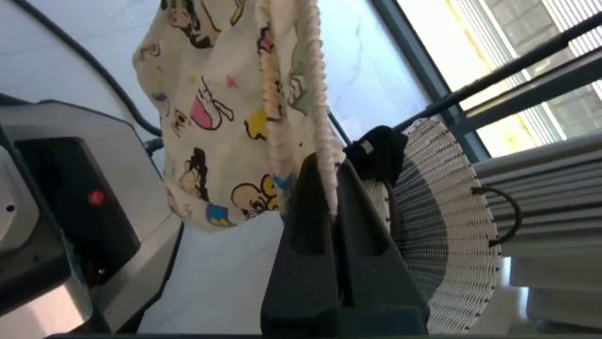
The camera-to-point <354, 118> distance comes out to 3.6 ft.
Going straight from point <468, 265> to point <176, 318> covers 2.6 ft.
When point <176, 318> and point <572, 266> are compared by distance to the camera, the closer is point <176, 318>.
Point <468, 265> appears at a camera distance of 2.6 ft.
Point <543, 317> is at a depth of 4.4 ft.
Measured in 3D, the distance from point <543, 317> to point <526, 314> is 0.2 ft.
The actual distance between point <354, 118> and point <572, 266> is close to 3.5 ft.
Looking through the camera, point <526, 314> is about 4.6 ft away.
